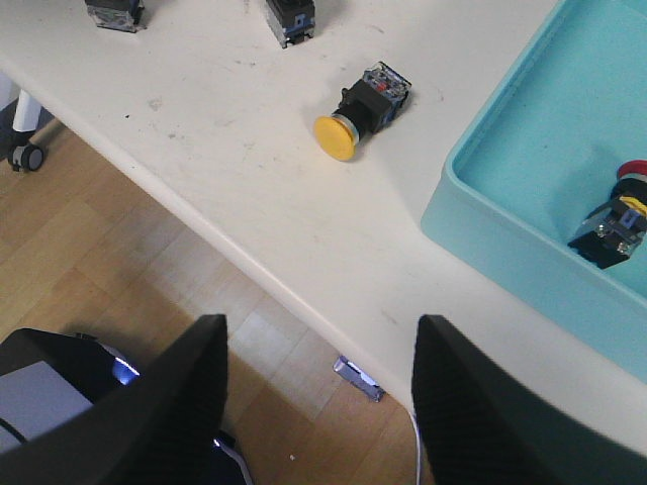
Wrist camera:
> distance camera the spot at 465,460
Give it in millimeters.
Roughly 84 millimeters
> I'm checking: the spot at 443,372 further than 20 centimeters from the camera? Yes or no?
No
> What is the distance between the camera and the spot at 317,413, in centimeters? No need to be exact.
Roughly 119 centimeters
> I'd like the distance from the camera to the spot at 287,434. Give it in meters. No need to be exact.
Roughly 1.17 meters
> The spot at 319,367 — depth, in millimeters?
Roughly 1227 millimeters
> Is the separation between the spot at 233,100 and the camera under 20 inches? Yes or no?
Yes
